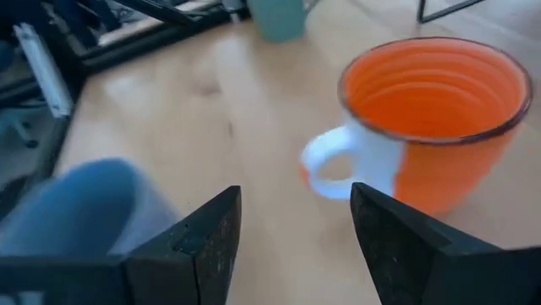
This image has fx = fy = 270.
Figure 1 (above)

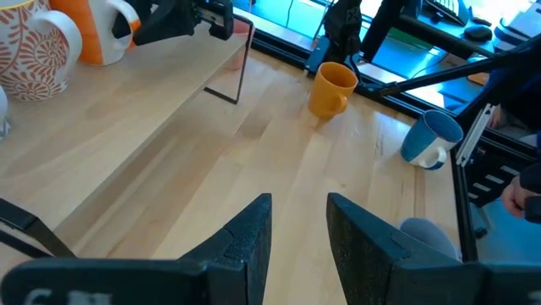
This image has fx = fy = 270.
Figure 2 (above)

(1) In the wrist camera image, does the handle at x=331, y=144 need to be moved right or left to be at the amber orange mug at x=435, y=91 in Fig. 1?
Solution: Right.
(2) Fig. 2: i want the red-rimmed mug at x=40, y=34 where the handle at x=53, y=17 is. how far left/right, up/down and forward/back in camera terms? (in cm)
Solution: 1.6 centimeters to the right, 1.4 centimeters up, 0.4 centimeters back.
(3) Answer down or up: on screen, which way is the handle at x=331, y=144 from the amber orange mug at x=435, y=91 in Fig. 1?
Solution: Down.
